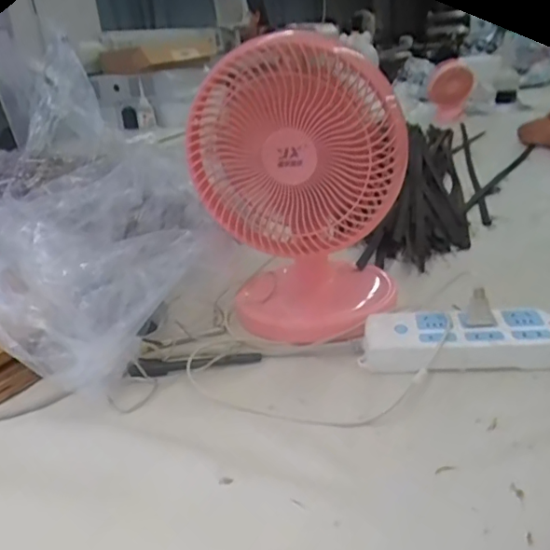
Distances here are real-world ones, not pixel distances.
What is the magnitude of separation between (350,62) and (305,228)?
167 mm

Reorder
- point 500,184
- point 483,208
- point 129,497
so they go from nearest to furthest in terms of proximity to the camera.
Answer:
1. point 129,497
2. point 483,208
3. point 500,184

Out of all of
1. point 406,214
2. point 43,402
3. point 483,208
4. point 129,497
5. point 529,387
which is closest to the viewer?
point 129,497

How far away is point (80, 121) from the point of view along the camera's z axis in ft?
2.533

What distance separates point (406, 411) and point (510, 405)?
0.084 m

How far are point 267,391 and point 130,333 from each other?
150 millimetres

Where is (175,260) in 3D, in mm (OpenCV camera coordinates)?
(-100, -15, 560)

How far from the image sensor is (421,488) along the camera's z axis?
1.292 feet

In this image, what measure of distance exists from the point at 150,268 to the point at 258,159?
0.154 m

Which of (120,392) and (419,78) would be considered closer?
(120,392)

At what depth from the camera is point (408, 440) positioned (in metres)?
0.439

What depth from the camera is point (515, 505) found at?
14.64 inches

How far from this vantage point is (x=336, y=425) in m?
0.471

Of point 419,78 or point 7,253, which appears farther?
point 419,78

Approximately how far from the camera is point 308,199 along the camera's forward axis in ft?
1.836

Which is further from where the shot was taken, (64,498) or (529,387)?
(529,387)

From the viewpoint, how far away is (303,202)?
0.562 meters

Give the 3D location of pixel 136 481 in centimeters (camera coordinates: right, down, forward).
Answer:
(-10.7, 15.9, 42.6)

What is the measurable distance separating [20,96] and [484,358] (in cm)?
74.1

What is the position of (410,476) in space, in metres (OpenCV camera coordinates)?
(0.099, 0.147, 0.404)

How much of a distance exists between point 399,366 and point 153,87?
2095 mm

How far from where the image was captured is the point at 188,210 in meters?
0.713

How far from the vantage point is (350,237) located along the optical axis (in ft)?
1.834
